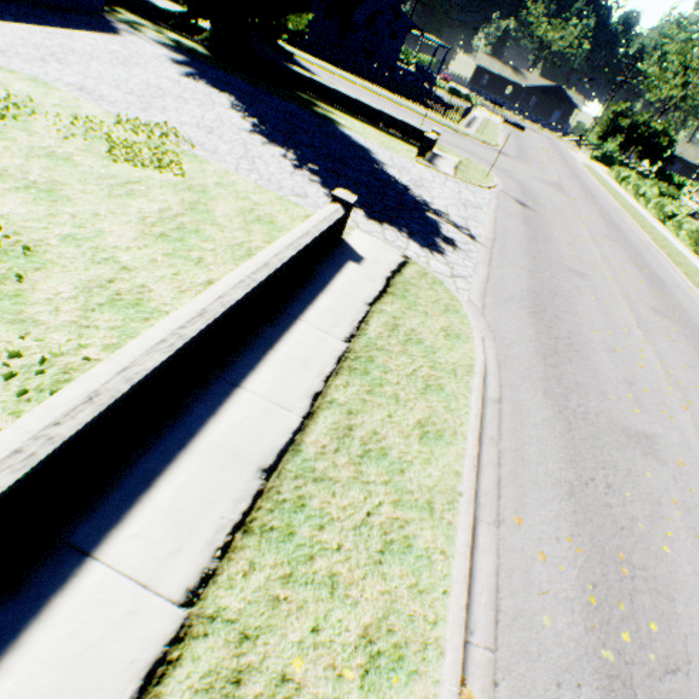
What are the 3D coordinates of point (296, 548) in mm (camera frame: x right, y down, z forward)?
(-455, 1710, 3969)

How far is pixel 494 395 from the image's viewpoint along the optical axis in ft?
23.6

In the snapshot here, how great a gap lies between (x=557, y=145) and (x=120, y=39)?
178 feet

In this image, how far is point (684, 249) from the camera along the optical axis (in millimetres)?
25712

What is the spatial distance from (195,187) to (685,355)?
41.6ft

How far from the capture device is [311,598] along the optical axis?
12.1 feet

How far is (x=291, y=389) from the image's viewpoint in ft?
17.9

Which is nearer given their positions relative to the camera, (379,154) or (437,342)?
(437,342)

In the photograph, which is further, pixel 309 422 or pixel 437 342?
pixel 437 342

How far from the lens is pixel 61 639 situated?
295 centimetres

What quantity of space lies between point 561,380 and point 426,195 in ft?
28.6

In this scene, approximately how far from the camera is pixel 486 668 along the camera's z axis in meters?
3.90

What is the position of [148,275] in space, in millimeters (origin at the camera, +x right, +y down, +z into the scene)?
(-2807, -1045, 6338)

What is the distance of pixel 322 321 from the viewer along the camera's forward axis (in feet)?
22.5

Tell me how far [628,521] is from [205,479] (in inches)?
211

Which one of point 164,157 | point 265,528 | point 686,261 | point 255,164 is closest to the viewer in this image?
point 265,528

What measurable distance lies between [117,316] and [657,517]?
7.52 metres

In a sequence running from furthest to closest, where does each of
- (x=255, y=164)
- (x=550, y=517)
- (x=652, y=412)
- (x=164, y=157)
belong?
(x=255, y=164) > (x=164, y=157) > (x=652, y=412) > (x=550, y=517)

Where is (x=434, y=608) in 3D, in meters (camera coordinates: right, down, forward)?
(0.74, 2.24, 4.01)

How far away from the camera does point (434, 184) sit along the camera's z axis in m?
16.5

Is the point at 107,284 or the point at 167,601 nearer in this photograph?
the point at 167,601

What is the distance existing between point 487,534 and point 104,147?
970 cm

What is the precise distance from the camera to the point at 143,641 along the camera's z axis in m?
3.10
